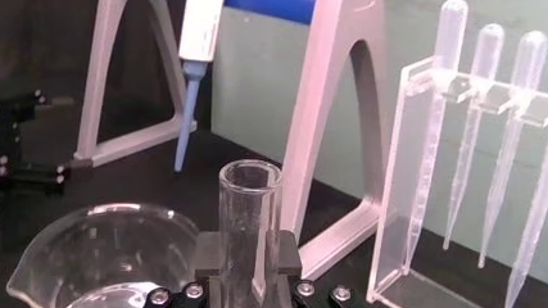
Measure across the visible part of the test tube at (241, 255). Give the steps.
Real span ≈ 1.6 cm
Edge pixels: (221, 255), (277, 255)
Span in pixels = 277 − 221 = 56 px
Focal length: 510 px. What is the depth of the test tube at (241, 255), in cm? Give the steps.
Distance = focal length × real span / span in pixels = 510 × 1.6 / 56 = 14.6 cm
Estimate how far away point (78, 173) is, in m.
0.561
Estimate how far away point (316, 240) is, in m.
0.431
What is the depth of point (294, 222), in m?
0.363
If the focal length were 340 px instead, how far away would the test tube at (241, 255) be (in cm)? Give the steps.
Distance = focal length × real span / span in pixels = 340 × 1.6 / 56 = 9.7 cm
